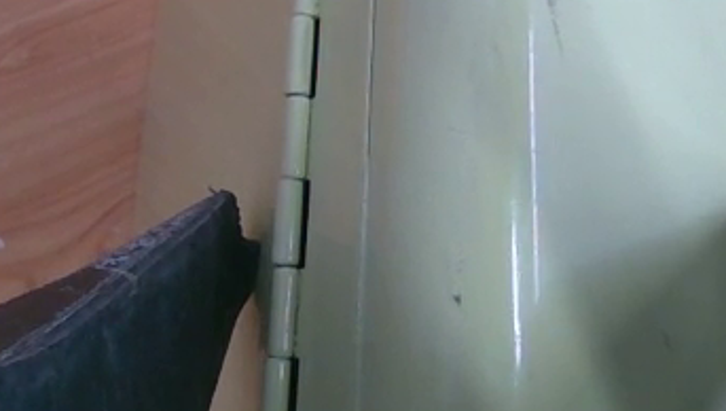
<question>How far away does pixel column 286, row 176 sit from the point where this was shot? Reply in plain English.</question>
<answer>Seen from the camera, pixel column 286, row 176 lies at a depth of 13.9 centimetres.</answer>
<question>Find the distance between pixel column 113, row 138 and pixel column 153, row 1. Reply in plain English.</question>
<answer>The direct distance between pixel column 113, row 138 and pixel column 153, row 1 works out to 4.8 centimetres.</answer>
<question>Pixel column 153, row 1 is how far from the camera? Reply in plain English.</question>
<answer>From where the picture was taken, pixel column 153, row 1 is about 30.9 centimetres away.</answer>
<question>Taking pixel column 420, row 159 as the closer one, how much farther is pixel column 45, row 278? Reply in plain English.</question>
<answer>The range offset of pixel column 45, row 278 beyond pixel column 420, row 159 is 16.7 centimetres.</answer>
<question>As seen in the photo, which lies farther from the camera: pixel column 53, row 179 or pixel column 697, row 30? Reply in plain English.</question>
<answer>As for pixel column 53, row 179 and pixel column 697, row 30, the farther away is pixel column 53, row 179.</answer>
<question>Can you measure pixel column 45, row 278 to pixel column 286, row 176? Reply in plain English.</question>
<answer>Measured point to point, pixel column 45, row 278 and pixel column 286, row 176 are 17.2 centimetres apart.</answer>
